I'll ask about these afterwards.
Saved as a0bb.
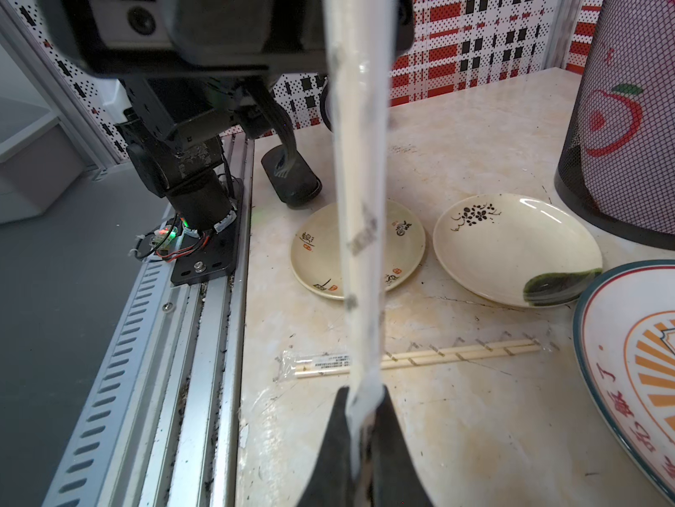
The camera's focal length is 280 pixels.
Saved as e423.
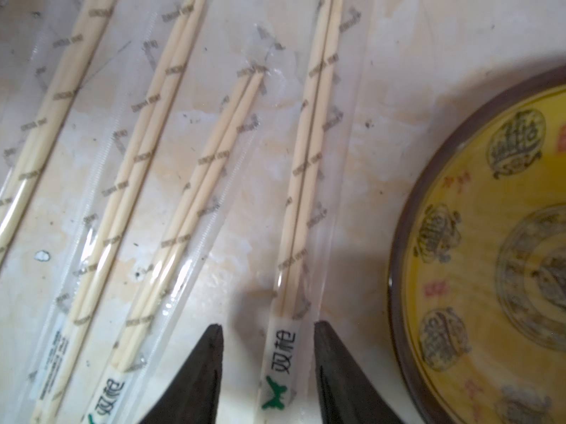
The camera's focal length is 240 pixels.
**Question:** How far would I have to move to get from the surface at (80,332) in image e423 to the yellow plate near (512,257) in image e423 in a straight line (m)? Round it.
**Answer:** 0.20m

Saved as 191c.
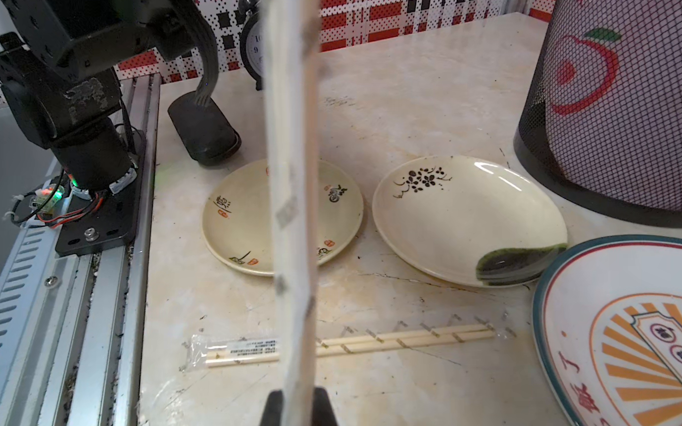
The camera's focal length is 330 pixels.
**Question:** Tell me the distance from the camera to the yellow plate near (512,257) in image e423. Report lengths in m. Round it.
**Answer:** 0.11m

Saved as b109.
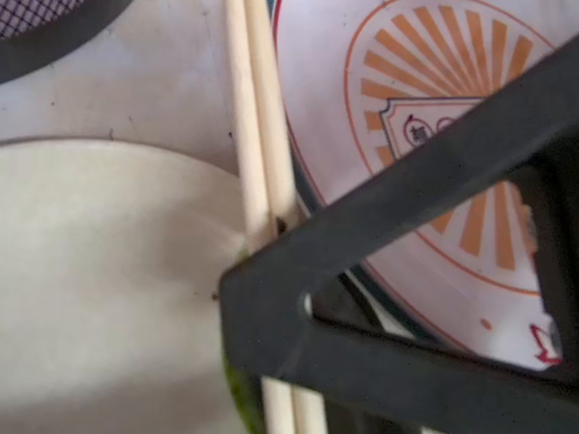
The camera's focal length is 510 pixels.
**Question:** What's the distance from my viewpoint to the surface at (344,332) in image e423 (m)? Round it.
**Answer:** 0.11m

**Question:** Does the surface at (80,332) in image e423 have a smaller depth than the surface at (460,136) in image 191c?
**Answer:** yep

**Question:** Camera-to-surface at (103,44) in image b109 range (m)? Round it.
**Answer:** 0.16m

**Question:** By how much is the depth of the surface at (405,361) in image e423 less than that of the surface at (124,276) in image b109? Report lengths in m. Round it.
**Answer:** 0.04m

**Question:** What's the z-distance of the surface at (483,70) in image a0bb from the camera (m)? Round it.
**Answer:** 0.64m

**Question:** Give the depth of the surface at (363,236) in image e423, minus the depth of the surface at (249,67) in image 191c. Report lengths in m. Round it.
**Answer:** -0.39m

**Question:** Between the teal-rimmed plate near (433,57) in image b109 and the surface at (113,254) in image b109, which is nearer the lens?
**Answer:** the surface at (113,254) in image b109

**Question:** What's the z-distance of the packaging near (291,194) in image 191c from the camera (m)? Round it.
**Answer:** 0.05m

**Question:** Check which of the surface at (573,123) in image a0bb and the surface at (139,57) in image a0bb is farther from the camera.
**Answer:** the surface at (573,123) in image a0bb

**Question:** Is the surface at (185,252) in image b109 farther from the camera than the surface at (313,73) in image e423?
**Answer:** yep

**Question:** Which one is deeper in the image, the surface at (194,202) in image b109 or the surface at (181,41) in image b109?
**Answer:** the surface at (181,41) in image b109

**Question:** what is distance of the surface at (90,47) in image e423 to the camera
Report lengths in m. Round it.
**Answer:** 0.10m

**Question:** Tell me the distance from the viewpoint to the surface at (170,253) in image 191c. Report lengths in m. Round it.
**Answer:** 0.29m

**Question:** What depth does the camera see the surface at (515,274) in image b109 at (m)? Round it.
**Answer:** 0.17m

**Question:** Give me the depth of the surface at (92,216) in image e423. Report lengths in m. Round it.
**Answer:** 0.11m

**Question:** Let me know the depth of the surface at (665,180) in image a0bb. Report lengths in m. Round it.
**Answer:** 0.23m

